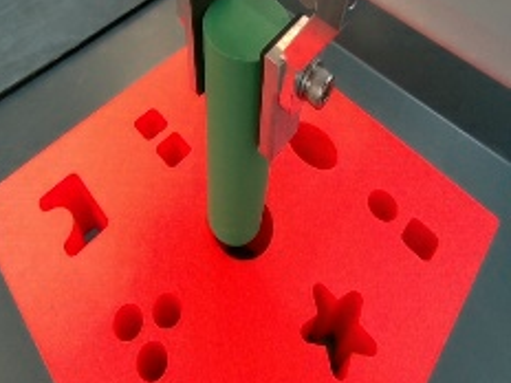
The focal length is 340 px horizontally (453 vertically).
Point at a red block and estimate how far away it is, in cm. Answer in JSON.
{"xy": [155, 340], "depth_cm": 16.9}
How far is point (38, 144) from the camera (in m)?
0.290
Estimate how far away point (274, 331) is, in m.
0.172
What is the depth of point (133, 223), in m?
0.199
